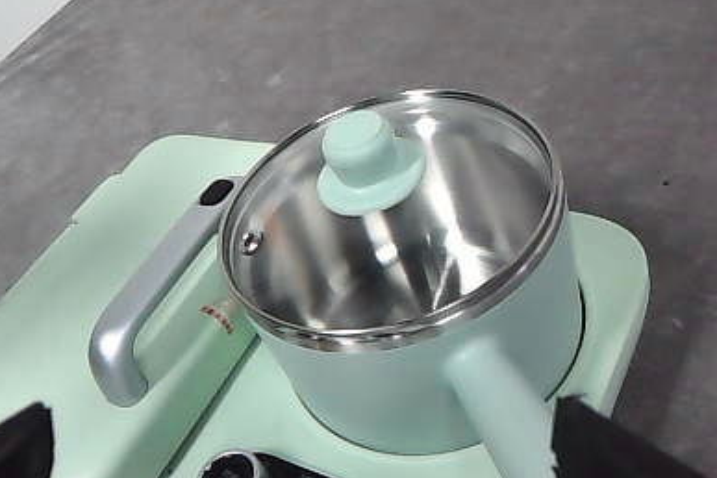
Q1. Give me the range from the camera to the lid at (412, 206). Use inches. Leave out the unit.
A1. 13.7

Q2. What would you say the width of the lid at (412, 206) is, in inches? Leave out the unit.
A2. 4.0

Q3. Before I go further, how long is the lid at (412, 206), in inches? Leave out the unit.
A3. 5.9

